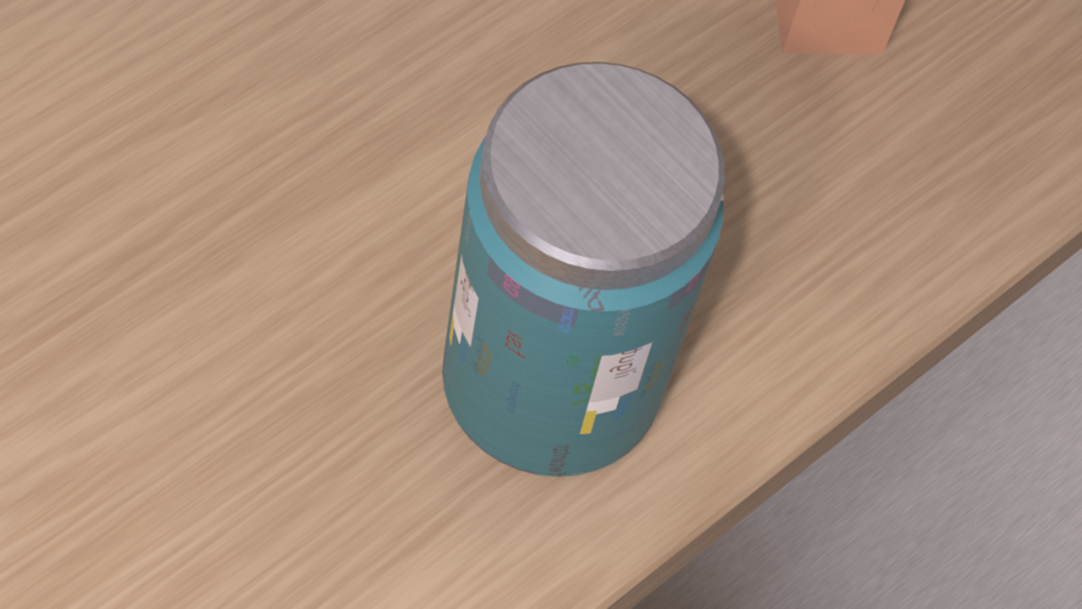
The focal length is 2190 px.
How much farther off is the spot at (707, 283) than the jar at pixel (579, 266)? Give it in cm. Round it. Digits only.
16
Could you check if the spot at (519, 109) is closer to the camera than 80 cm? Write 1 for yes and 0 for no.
1
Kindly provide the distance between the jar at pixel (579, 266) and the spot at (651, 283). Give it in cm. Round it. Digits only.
3
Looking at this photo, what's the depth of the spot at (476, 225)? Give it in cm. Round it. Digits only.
61
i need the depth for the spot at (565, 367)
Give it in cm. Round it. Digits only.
63
